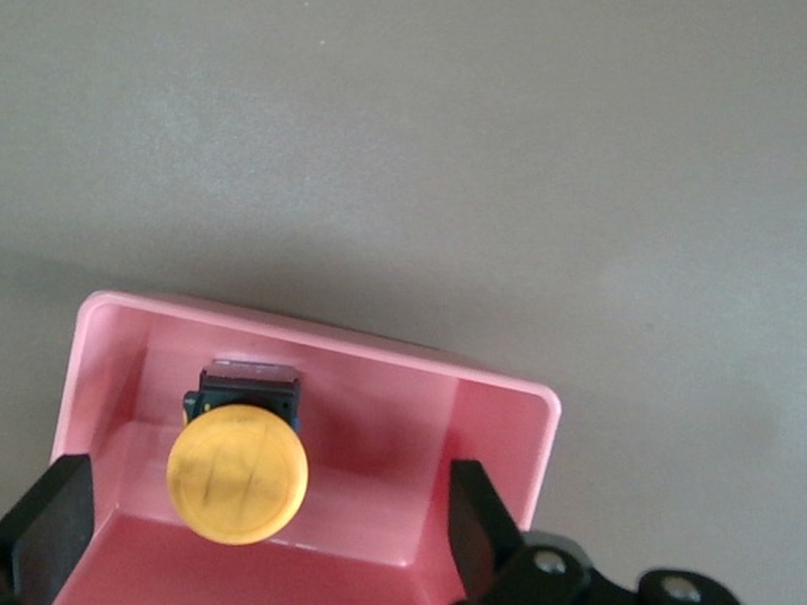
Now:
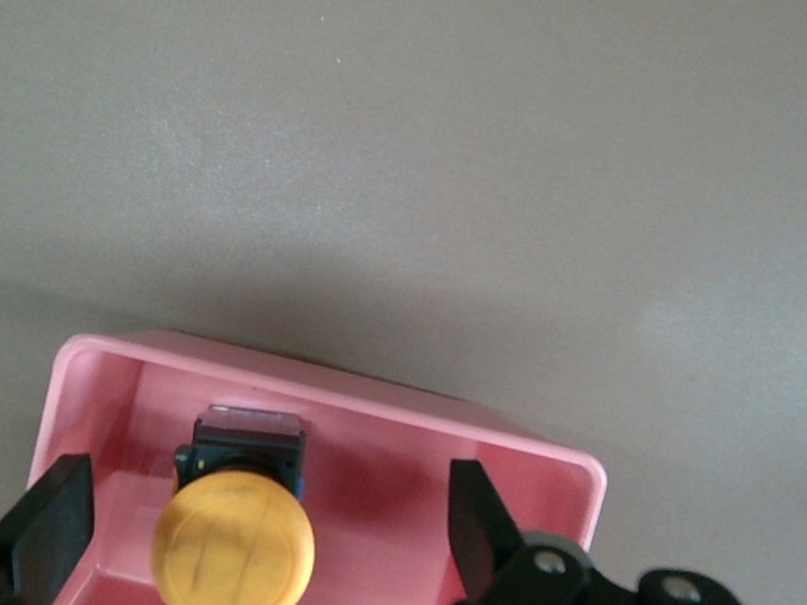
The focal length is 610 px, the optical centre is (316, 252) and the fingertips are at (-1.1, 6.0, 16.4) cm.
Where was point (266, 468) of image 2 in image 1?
[264, 405]
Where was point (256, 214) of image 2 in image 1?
[250, 186]
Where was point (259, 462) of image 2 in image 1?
[259, 401]
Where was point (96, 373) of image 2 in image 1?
[114, 326]
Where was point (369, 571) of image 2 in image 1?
[360, 505]
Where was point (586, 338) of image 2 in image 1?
[553, 291]
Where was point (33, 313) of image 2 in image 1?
[50, 280]
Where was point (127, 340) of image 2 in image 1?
[141, 295]
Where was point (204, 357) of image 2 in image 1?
[211, 310]
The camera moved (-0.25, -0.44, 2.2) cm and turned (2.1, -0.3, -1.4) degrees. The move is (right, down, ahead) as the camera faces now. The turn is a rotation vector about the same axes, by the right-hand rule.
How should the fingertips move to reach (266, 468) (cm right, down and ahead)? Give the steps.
In image 1: (264, 405)
Lens distortion: small
With the camera's turn undone = (264, 405) rotated by (-2.1, 0.3, 1.4) degrees = (263, 428)
Shift in y = 428 - 468 = -40 px
Pixels from centre = 428 - 252 = 176 px
Depth = (focal length × move down - pixels from centre × move ahead) / shift = (610 × (-0.44) - 176 × 2.2) / (-40) = (-268.4 - 387.2) / (-40) = -655.6 / (-40) = 16.4 cm
Right of the camera = (x - centre x) × depth / focal length = (266 - 316) × 16.4 / 610 = -1.3 cm
Down from the camera = (y - centre y) × depth / focal length = (468 - 252) × 16.4 / 610 = 5.8 cm
Offset = (right, down, depth) - fingertips = (-1.3, 5.8, 16.4) - (-1.1, 6.0, 16.4) = (-0.2, -0.2, 0.0) cm
Between the fingers? yes
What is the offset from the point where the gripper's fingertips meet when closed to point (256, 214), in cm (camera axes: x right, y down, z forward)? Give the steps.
In image 1: (250, 186)
Lens distortion: small
With the camera's turn undone = (250, 186) rotated by (-2.1, 0.3, 1.4) degrees = (255, 207)
Shift in y = 207 - 214 = -7 px, too small to triangulate
Depth by eye ≈ 22.0 cm
Right of the camera = (x - centre x) × depth / focal length = (256 - 316) × 22.0 / 610 = -2.2 cm
Down from the camera = (y - centre y) × depth / focal length = (214 - 252) × 22.0 / 610 = -1.4 cm
Offset = (right, down, depth) - fingertips = (-2.2, -1.4, 22.0) - (-1.1, 6.0, 16.4) = (-1.1, -7.4, 5.6) cm
Between the fingers? no
